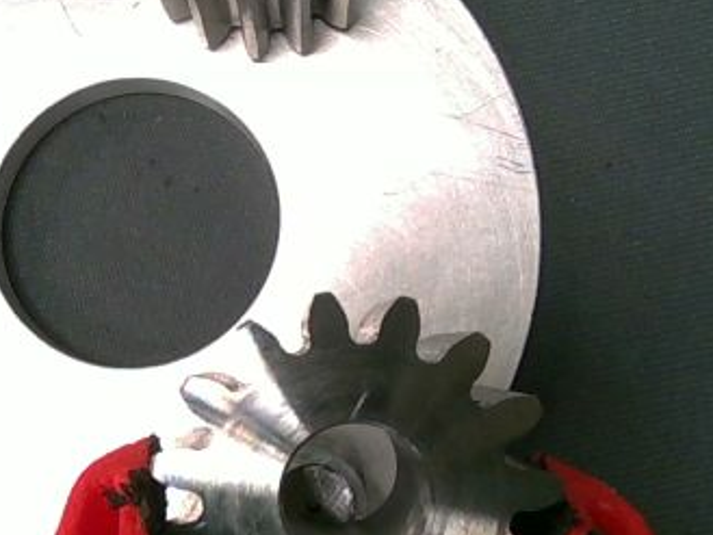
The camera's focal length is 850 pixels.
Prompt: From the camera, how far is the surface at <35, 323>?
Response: 14 centimetres

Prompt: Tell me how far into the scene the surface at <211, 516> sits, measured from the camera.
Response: 8 centimetres

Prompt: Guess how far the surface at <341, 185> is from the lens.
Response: 14 centimetres

